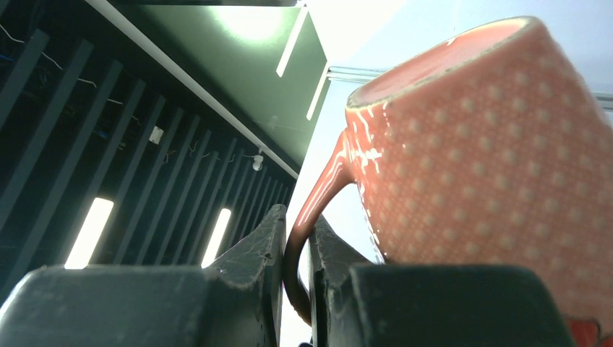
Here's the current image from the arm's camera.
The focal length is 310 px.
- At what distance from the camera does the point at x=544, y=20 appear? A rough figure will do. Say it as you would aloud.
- fifty-eight centimetres
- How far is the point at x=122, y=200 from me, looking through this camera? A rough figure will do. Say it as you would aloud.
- one hundred sixty-five centimetres
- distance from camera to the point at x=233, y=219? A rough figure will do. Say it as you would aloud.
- two hundred forty-one centimetres
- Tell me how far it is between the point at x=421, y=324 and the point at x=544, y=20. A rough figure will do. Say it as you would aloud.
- seventy-eight centimetres
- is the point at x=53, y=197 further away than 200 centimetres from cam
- no
